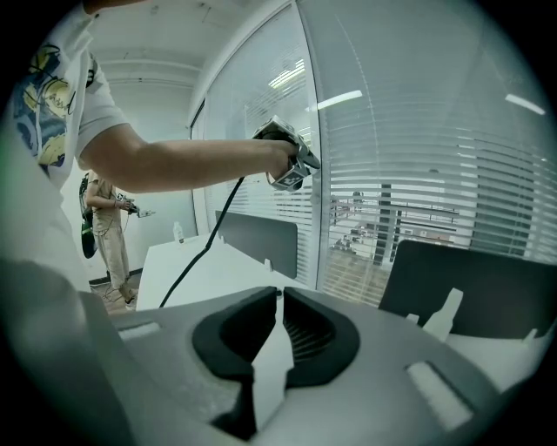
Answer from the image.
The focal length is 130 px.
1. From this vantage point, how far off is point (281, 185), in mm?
275 mm
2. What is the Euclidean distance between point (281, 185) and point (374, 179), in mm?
269 mm
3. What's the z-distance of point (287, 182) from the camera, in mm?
265 mm
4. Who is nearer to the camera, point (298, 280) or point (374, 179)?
point (374, 179)
